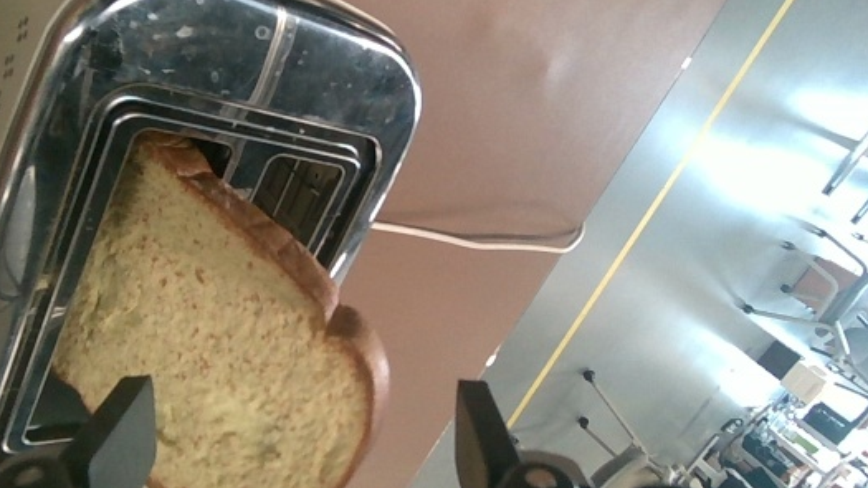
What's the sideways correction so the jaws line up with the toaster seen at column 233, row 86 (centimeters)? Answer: Close to 2.8 cm to the left.
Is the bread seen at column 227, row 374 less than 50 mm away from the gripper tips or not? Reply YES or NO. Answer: YES
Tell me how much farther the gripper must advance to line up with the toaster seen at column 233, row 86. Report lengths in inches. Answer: 2.3 in in the pointing direction.
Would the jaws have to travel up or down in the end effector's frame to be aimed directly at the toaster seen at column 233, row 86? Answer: You'd move up.
